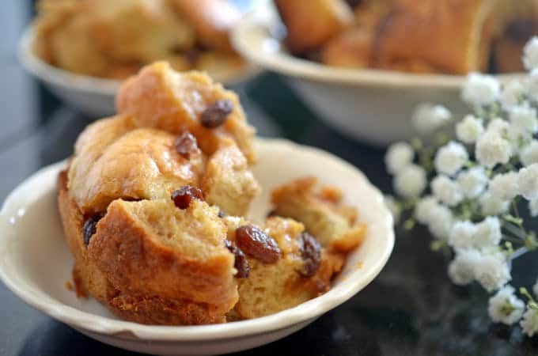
If you measured the white serving bowl seen at (96,87) with a tape, what would you get along its longest side?
1. 18.9 cm
2. 12.6 cm
3. 42.1 cm
4. 28.2 cm
2
How long does the raisin seen at (257,244) measure from end to end?
1.7 cm
Measured side to side, is the bread pudding seen at (191,212) larger than 4 cm?
1. No
2. Yes
2
